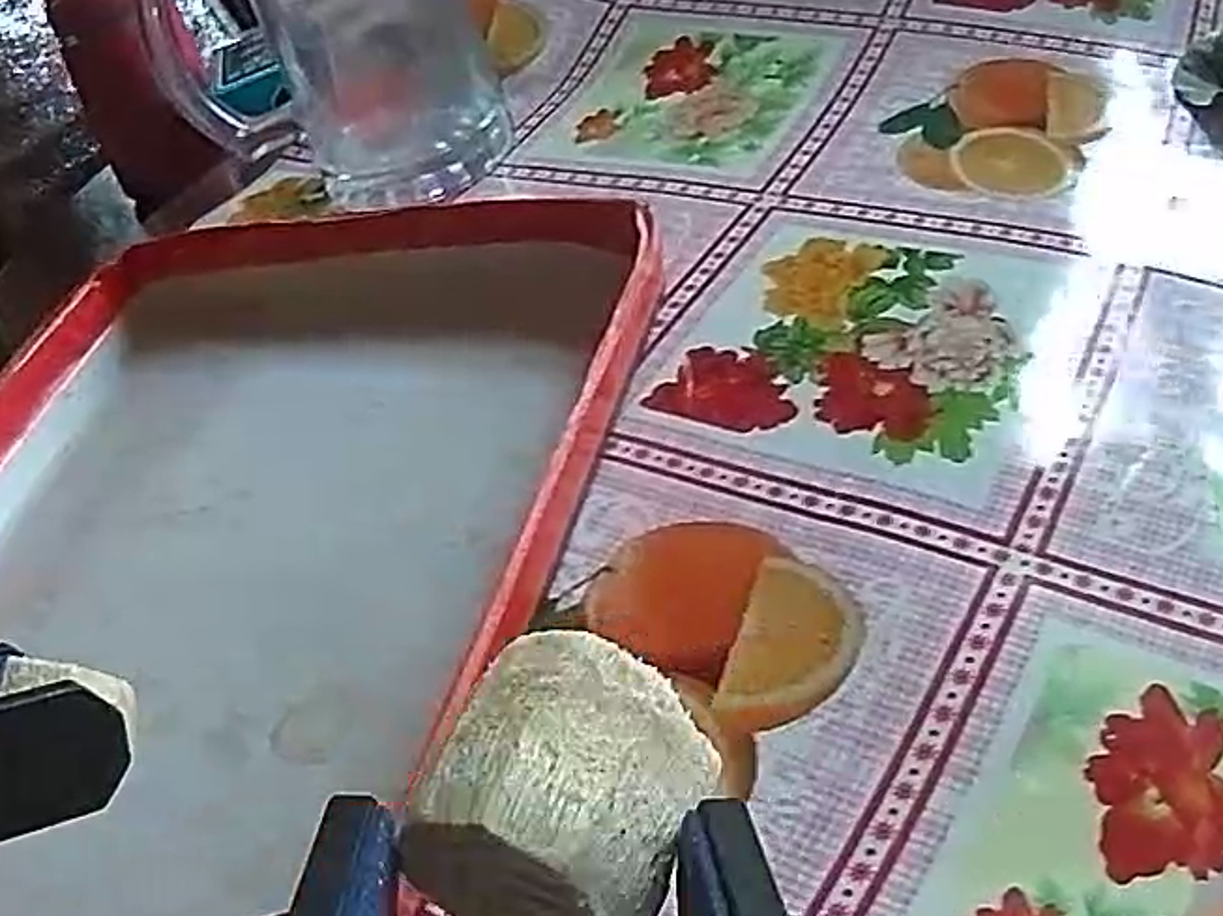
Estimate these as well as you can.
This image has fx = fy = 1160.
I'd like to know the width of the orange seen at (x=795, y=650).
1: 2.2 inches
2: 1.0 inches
2
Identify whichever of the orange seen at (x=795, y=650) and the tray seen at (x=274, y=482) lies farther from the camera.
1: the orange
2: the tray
2
